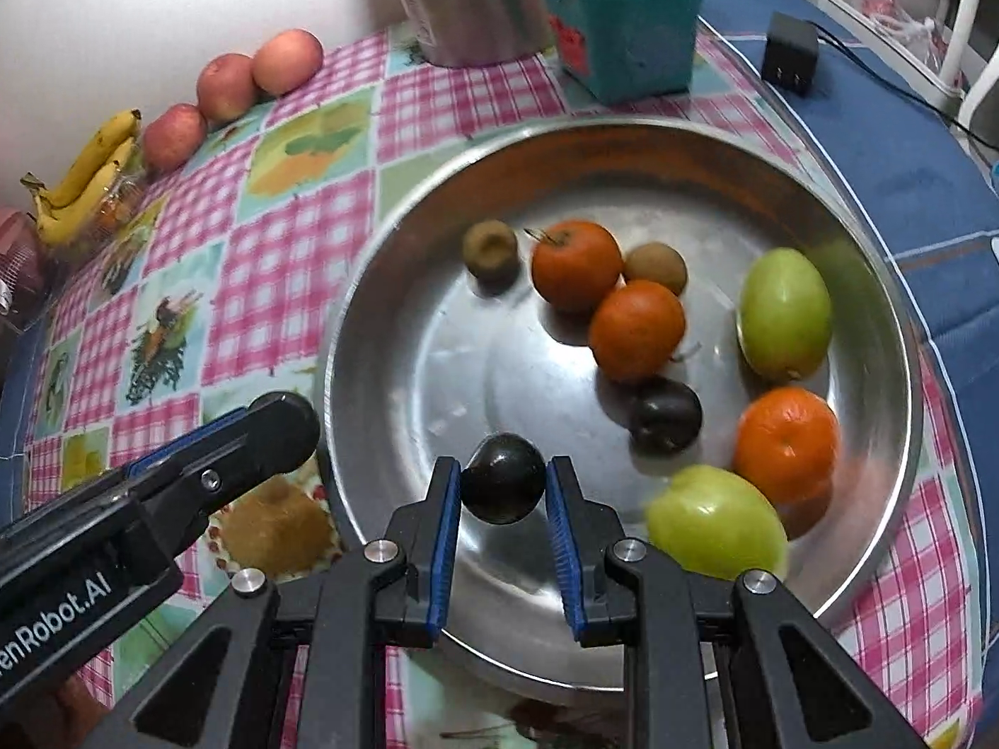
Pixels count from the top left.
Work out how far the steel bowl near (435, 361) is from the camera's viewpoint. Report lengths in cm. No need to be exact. Its depth is about 18 cm.
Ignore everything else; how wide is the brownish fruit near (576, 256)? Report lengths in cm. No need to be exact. That'd be about 3 cm.
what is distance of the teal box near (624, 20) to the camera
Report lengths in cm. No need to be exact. 16 cm.
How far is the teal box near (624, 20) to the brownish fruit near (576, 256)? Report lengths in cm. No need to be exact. Best guess: 14 cm.
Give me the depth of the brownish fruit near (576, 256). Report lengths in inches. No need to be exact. Maybe 6 in.
